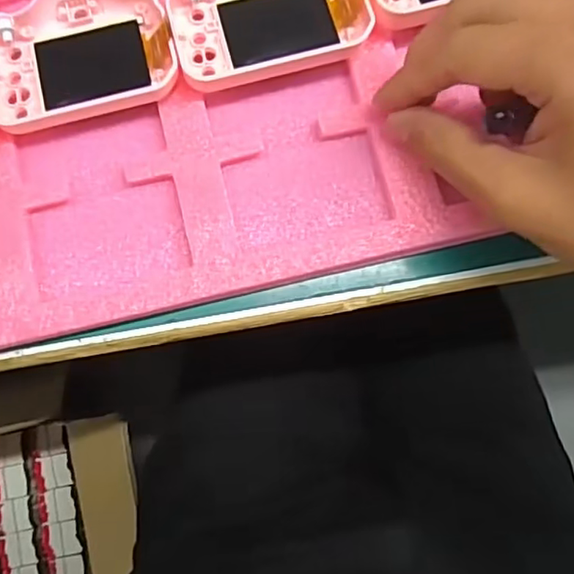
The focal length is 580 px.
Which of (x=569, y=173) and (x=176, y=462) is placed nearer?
(x=569, y=173)

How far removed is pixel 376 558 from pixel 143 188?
0.261 meters

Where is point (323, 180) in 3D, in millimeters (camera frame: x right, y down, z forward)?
(15, -47, 256)

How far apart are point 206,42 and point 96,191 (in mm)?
82

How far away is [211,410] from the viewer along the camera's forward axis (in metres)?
0.470

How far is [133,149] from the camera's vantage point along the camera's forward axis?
0.811 ft

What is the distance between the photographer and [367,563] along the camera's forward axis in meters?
0.360

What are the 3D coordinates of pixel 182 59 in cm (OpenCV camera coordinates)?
(-4.6, -10.1, 24.8)

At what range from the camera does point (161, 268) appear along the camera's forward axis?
24.2 centimetres

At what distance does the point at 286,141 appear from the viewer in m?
0.257

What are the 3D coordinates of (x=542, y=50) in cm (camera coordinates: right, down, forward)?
(7.4, -7.0, 18.0)

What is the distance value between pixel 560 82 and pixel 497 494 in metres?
0.336

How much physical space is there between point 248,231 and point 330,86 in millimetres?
77

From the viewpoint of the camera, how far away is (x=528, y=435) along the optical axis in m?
0.484

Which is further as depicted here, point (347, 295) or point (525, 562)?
point (525, 562)

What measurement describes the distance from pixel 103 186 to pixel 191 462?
27.2cm

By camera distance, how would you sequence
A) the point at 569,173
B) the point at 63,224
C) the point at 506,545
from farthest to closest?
the point at 506,545 > the point at 63,224 > the point at 569,173

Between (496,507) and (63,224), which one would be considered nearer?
(63,224)

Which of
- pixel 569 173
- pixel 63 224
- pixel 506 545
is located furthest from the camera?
pixel 506 545

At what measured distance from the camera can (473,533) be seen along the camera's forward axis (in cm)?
40.7

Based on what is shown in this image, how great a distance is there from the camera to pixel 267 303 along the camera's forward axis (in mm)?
248

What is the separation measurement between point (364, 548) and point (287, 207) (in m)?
0.226

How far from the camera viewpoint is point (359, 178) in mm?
257
